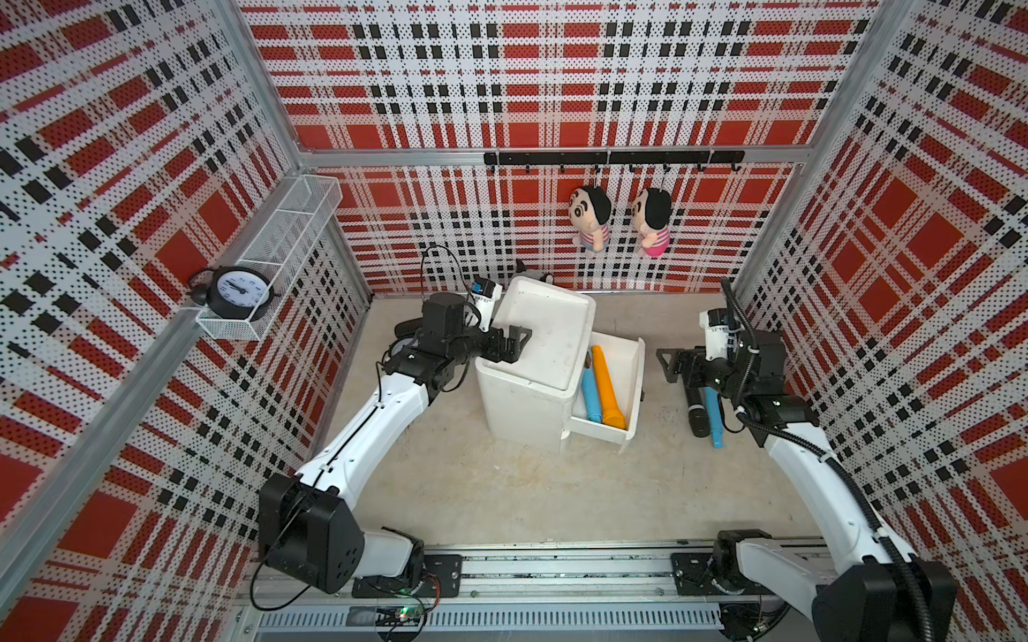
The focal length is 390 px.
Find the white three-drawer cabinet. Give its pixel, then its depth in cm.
(531, 399), 73.2 cm
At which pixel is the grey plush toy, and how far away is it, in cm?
(521, 270), 100.0 cm
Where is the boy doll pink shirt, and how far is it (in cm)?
(652, 208), 94.8 cm
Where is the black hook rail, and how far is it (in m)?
(596, 159), 0.903 m
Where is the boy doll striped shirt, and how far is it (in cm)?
(590, 207), 92.7 cm
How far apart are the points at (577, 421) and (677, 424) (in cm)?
30.5
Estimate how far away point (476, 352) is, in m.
0.69
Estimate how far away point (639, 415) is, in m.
0.81
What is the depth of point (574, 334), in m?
0.83
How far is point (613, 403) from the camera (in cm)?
86.6
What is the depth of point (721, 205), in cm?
104.6
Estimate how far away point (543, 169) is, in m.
0.96
